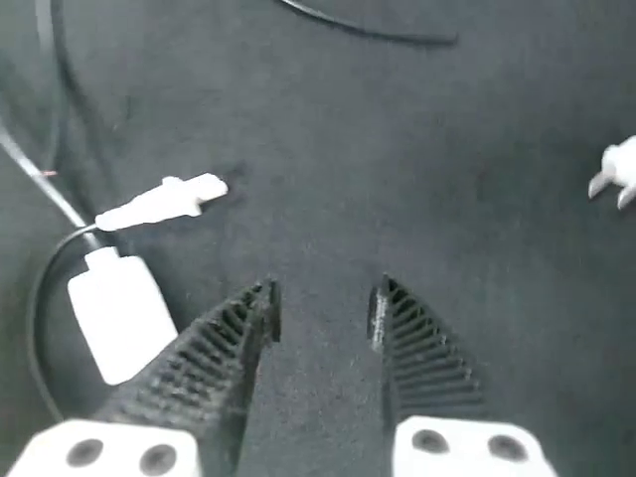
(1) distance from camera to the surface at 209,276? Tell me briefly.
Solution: 20.4 cm from the camera.
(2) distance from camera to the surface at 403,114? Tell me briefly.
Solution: 19.1 cm from the camera.
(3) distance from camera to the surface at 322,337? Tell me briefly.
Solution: 20.4 cm from the camera.
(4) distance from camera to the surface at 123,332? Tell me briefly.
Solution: 19.1 cm from the camera.
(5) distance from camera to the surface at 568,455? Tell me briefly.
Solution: 20.2 cm from the camera.
